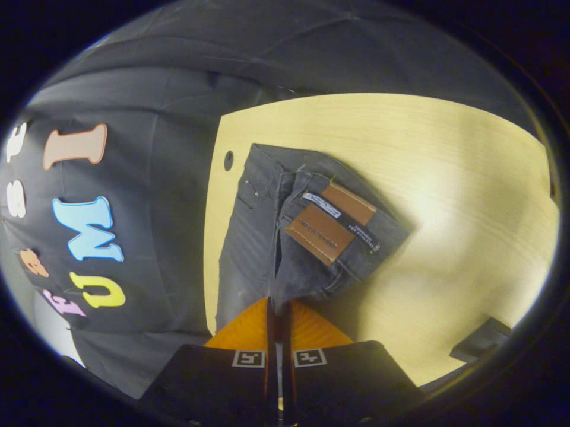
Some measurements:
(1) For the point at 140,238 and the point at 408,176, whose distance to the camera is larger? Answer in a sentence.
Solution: Looking at the point at 140,238 and the point at 408,176, the one further back is the point at 140,238.
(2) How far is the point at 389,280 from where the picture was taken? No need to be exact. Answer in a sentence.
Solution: The depth of the point at 389,280 is 0.17 m.
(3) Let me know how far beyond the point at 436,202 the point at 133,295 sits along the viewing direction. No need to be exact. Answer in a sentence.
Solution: The difference in camera distance, the point at 133,295 minus the point at 436,202, is 0.50 m.
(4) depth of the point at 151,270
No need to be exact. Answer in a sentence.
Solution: The point at 151,270 is at a depth of 0.64 m.
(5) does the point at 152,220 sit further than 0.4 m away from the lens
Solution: Yes
